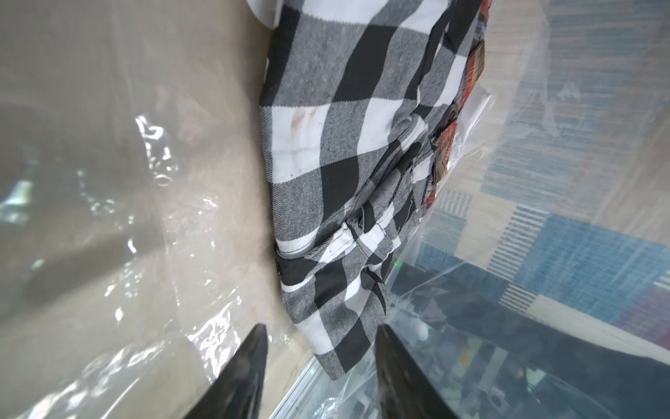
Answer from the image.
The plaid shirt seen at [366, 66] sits 12.7cm from the gripper's fingertips.
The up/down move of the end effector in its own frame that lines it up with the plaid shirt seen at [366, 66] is 9.3cm up.
